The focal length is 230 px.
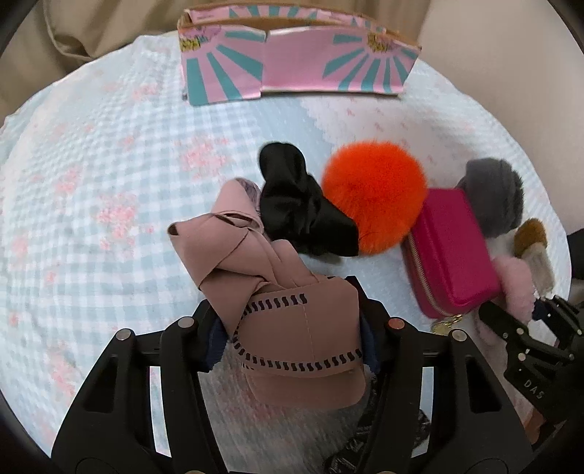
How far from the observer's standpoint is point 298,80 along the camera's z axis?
229 mm

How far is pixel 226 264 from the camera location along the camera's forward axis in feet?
0.284

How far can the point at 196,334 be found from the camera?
0.235 feet

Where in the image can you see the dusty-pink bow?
(288, 310)

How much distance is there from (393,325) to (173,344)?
0.080m

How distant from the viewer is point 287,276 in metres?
0.098

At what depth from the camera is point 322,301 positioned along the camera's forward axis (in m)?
0.085

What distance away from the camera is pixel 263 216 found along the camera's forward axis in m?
0.119

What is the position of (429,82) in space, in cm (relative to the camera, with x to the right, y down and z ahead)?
(32.0, -33.2, 37.6)

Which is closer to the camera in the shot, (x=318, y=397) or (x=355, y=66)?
(x=318, y=397)

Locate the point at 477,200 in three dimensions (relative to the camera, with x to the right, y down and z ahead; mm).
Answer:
(167, -22, 152)

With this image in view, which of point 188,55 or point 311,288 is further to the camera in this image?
point 188,55

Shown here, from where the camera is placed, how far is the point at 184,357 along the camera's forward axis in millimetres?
57

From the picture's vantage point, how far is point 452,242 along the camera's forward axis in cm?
13.0

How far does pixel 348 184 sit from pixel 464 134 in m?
0.343

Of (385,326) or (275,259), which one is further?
(275,259)

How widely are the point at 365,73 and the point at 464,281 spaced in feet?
0.895

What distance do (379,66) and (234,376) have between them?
1.188 feet
